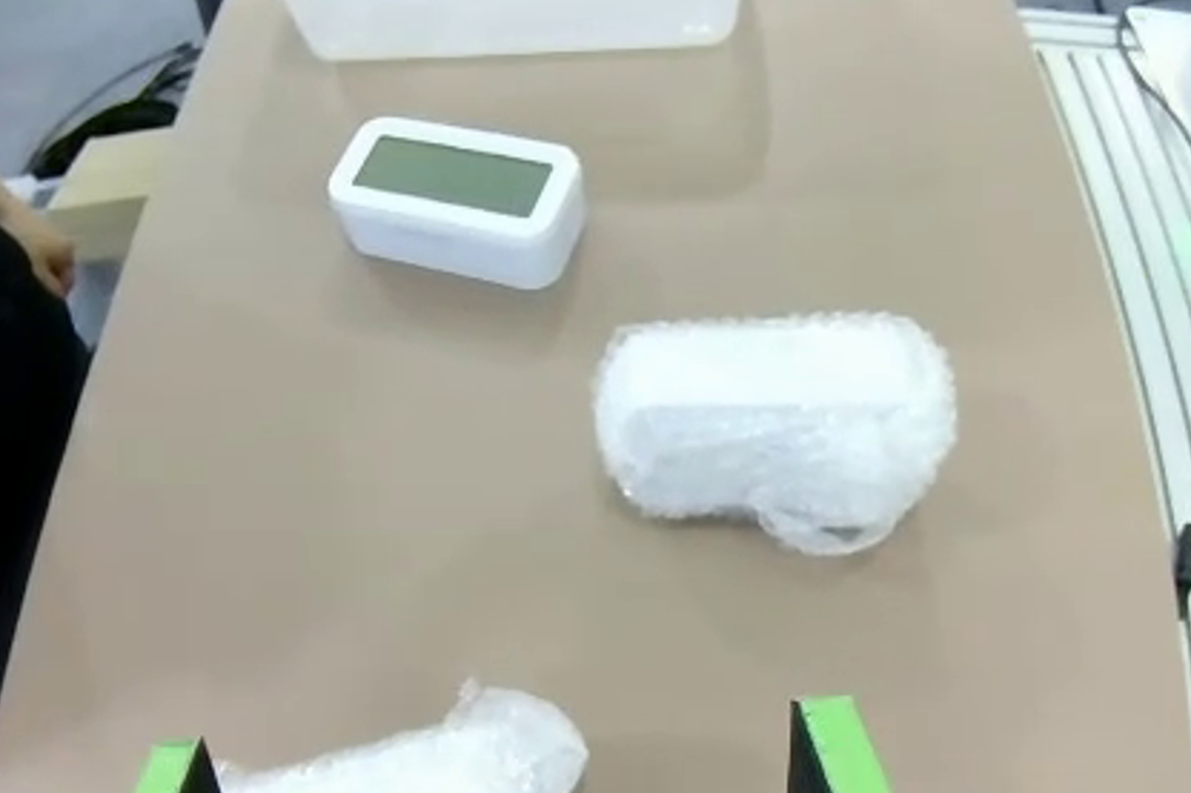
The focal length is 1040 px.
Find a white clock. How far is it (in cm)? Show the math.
Pixel: (468, 201)
Opposite edges: (333, 177), (581, 224)
Apparent size = √((581 - 333)² + (224 - 177)²) = 252 px
Real size ≈ 14.3 cm
Depth = focal length × real size / apparent size = 1040 × 14.3 / 252 = 59.0 cm
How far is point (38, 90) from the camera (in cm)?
223.4
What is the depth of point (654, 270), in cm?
56.6
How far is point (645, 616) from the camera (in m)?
0.475
